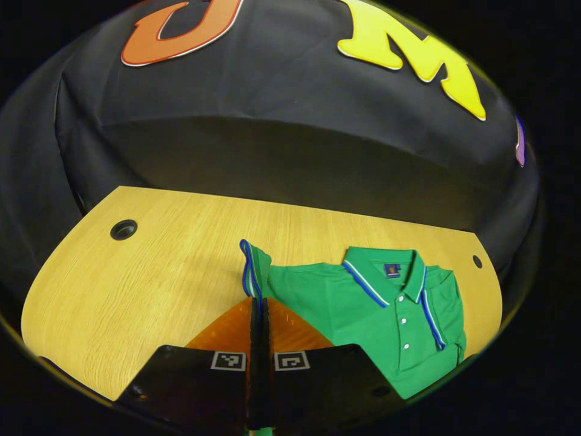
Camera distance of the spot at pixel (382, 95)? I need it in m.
It's roughly 0.219 meters from the lens.
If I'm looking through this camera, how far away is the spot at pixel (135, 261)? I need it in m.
0.200 meters, roughly.
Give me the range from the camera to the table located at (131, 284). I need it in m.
About 0.171 meters.
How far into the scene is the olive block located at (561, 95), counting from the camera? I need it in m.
No olive block in view, so I can't say.
